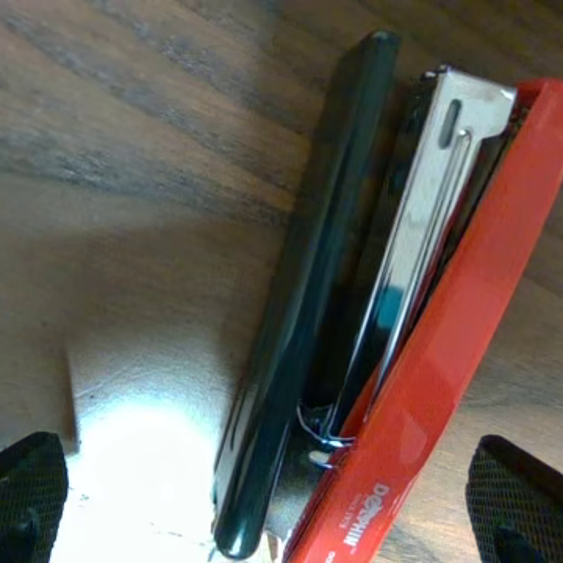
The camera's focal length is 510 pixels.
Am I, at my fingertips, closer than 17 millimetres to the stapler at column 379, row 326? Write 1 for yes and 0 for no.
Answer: 0
